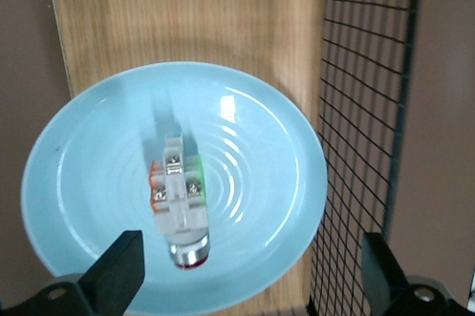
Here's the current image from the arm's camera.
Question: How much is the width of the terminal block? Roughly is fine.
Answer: 3 cm.

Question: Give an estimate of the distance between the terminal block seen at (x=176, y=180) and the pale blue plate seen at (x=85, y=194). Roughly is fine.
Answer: 7 cm.

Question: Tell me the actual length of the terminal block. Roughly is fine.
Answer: 8 cm.

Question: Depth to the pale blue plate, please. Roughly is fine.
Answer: 23 cm.

